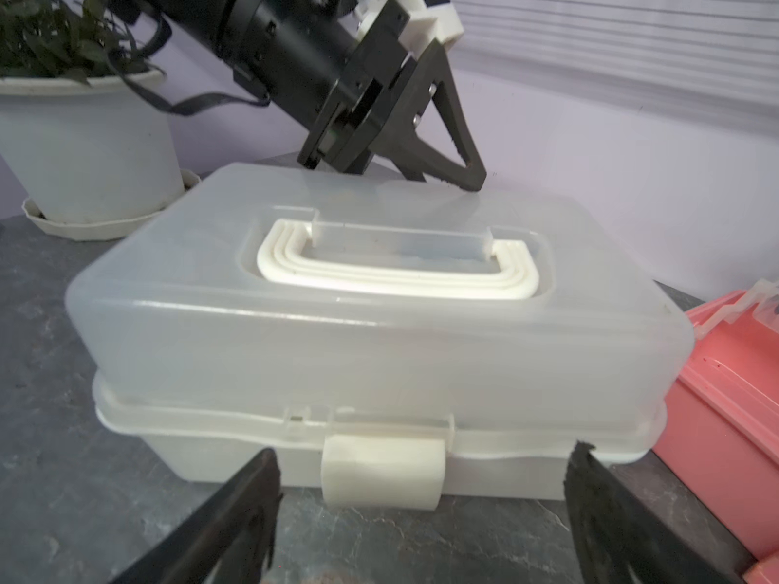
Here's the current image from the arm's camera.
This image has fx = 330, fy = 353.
- Please report the distance between the fingertips and the catch.
A) 2.5 centimeters
B) 5.5 centimeters
C) 1.7 centimeters
D) 3.7 centimeters
- B
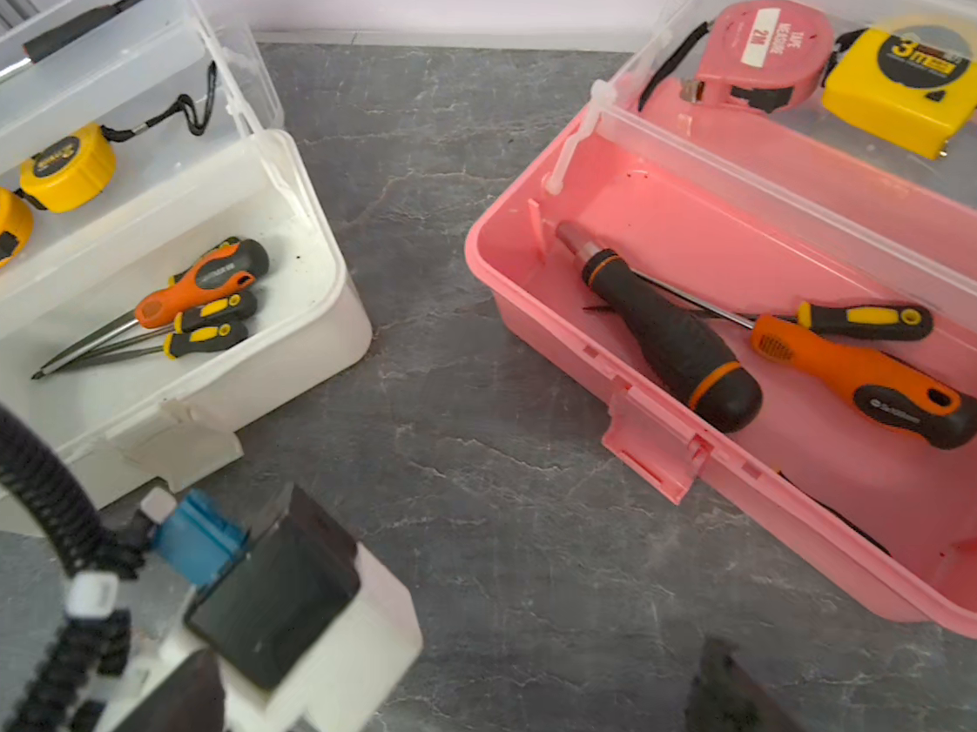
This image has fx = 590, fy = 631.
- Please report the distance between the fingertips and the white toolbox at pixel <299, 337>.
A) 15.7 centimeters
B) 25.9 centimeters
- B
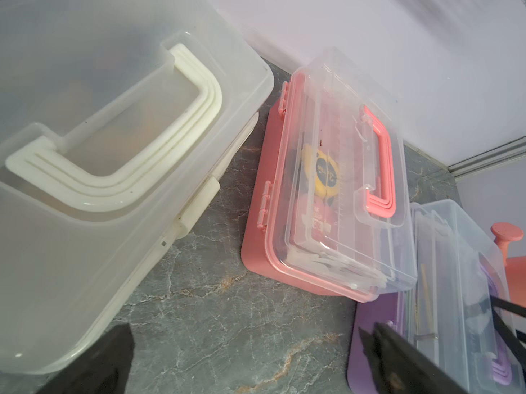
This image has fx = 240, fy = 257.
- Please report the distance between the fingertips and the white toolbox at pixel <46, 212>.
A) 19.8 centimeters
B) 10.7 centimeters
- B
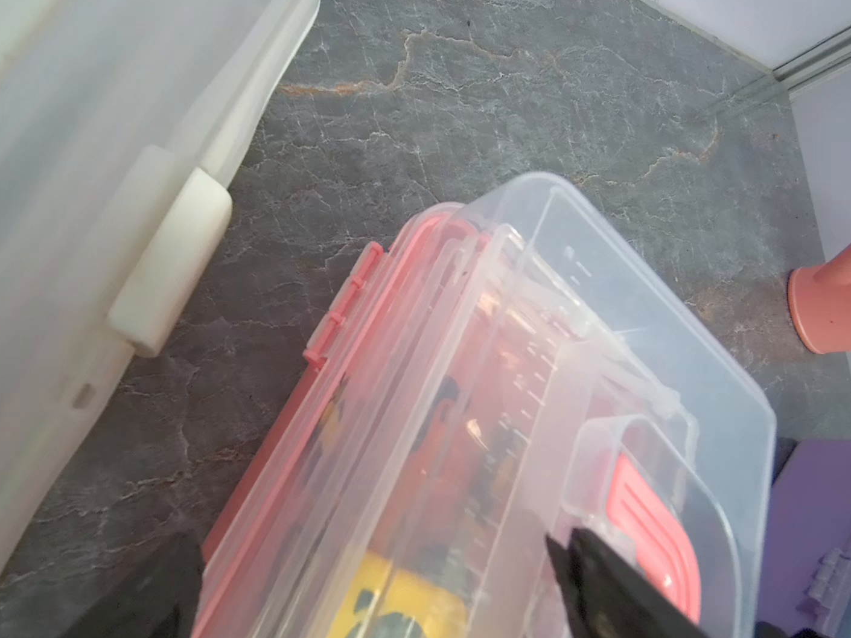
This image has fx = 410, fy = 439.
- Please report the distance between the fingertips and the purple toolbox at pixel <822, 513>.
A) 10.8 centimeters
B) 21.4 centimeters
C) 42.5 centimeters
- C
